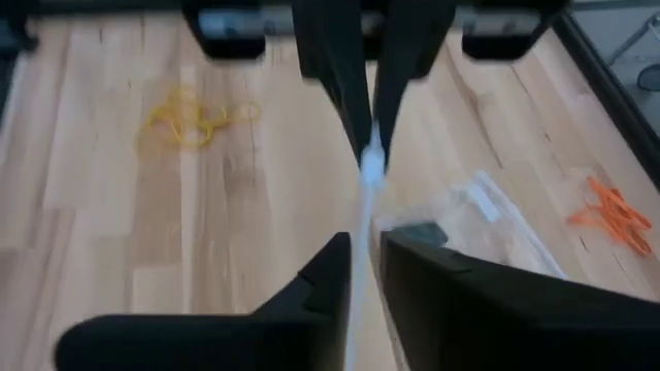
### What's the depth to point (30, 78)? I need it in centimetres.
38.6cm

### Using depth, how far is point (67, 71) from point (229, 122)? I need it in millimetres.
208mm

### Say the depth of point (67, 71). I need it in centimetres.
39.4cm

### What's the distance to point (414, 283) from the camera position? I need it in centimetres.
7.8cm

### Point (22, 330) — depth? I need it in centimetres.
27.9cm

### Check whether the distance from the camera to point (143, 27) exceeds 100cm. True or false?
False

